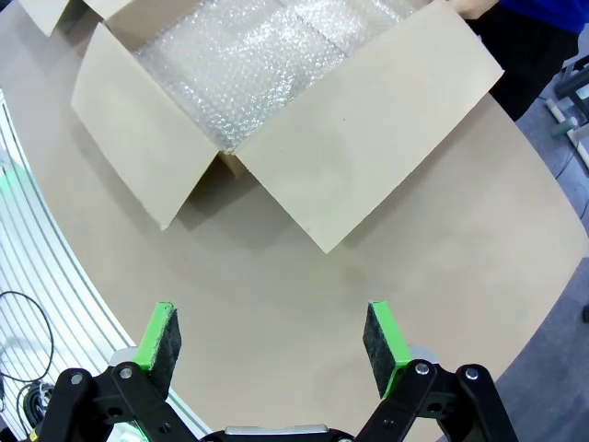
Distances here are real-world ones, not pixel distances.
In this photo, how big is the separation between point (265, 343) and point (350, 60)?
31.6 cm

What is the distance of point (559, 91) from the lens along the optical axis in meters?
1.312

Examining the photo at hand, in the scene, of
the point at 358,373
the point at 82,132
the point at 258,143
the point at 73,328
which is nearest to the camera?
the point at 258,143

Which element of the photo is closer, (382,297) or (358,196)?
(358,196)

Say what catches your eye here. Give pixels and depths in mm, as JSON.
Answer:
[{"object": "bare brown tabletop", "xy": [414, 257], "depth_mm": 379}]

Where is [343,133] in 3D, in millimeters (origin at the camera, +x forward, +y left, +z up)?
(299, -45, 88)

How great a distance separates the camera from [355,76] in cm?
29.8

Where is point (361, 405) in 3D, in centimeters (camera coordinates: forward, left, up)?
(35.6, -7.9, -21.4)

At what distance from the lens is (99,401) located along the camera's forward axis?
0.080 meters

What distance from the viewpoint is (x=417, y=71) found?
0.307 m

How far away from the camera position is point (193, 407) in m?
0.352

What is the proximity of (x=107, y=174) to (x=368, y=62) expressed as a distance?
346mm

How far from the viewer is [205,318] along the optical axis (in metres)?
0.366

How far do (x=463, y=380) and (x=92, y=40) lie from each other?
1.499 ft

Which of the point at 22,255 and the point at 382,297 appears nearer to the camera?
the point at 382,297

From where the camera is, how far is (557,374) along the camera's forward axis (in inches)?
45.22

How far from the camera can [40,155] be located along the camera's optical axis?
392mm

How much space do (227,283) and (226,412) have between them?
0.160 meters
